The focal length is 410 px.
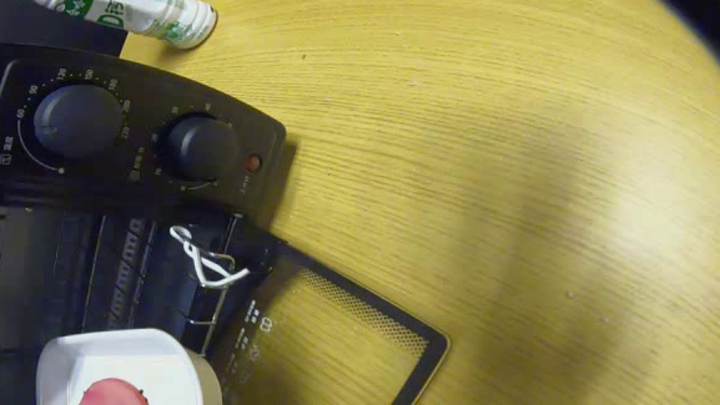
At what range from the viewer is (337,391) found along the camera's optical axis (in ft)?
0.672

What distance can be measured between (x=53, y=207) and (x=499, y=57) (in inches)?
9.65

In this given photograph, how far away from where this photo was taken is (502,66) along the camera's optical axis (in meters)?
0.209

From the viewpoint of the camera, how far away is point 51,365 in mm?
161

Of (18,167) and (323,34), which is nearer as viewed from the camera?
(18,167)

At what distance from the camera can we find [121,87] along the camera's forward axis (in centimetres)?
15.6

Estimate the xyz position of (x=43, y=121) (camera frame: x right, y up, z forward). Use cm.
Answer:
(-11.7, 4.7, 12.6)

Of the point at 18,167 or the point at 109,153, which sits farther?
the point at 109,153

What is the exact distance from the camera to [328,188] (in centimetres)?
25.5

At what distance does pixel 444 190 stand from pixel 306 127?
0.355 feet

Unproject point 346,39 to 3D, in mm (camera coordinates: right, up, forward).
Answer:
(2, 132, 269)

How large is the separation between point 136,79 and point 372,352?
0.194 metres

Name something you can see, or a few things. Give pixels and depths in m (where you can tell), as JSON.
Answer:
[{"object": "white bottle", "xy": [114, 5]}, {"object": "oven door", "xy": [335, 370], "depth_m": 0.210}, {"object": "black toaster oven", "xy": [54, 258]}, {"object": "wooden table", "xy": [528, 221], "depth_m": 0.190}]

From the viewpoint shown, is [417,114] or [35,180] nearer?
[35,180]

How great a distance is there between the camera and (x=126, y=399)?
14.4cm

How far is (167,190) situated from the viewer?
190 mm

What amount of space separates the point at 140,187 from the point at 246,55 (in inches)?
7.85

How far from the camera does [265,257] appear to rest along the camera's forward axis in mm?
223
